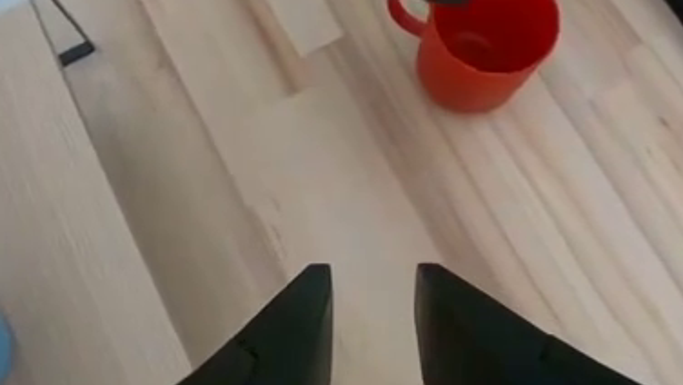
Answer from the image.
Query: From where this photo was taken, how far away is the spot at (298, 75)? I need it in meters.
Result: 0.48
Query: Is the spot at (393, 304) at a shallower depth than the spot at (240, 384)? (Y/N)
Result: N
Query: what's the real distance the spot at (240, 384) to the spot at (298, 75)
I need it in meters.
Result: 0.44
